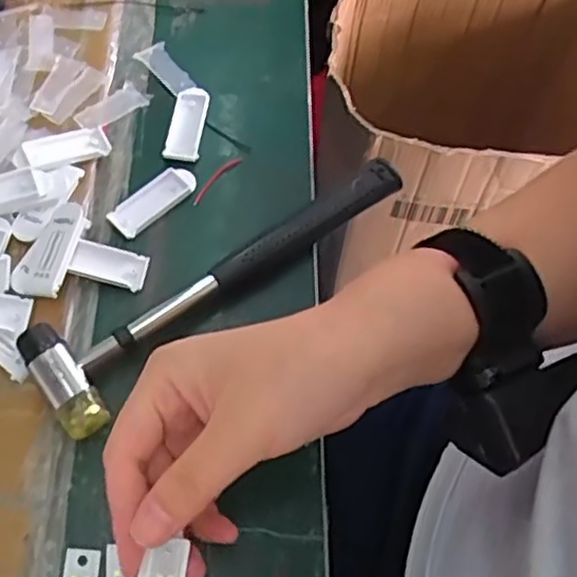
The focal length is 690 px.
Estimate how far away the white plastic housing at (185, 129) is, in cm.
44.2
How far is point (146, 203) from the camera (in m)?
0.412
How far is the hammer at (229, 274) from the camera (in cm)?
37.8
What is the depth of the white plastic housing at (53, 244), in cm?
39.1
